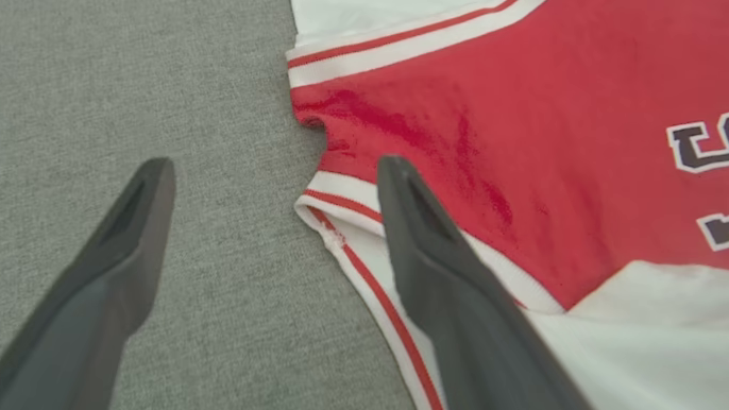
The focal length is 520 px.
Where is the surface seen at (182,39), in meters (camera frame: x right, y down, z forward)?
(-0.088, -0.081, 0.234)

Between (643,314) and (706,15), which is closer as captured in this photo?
(643,314)

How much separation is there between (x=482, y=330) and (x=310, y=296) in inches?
4.78

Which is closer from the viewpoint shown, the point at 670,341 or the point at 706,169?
the point at 670,341

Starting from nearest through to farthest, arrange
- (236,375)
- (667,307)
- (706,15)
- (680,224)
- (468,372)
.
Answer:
1. (468,372)
2. (236,375)
3. (667,307)
4. (680,224)
5. (706,15)

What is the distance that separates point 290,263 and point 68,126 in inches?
4.54

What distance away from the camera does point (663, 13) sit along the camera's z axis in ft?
0.869

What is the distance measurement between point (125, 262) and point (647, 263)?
0.609 ft

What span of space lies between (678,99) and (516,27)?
75 millimetres

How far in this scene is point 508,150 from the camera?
217mm

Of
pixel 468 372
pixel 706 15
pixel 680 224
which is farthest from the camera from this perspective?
pixel 706 15

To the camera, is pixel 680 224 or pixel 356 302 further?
pixel 680 224

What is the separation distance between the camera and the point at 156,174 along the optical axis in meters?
0.092

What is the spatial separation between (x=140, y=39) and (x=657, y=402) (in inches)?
9.64

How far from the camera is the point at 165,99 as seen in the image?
216 mm

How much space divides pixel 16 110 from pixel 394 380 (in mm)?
193

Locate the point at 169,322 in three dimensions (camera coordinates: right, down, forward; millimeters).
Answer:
(-68, 41, 177)

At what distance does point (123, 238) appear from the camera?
78 mm

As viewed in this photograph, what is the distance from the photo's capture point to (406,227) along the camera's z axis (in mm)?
88

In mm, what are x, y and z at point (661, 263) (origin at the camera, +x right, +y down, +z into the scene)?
(104, 20, 211)

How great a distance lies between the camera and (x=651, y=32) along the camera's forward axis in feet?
0.853

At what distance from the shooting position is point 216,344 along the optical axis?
17.7cm

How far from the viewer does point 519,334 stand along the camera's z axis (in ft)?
0.238
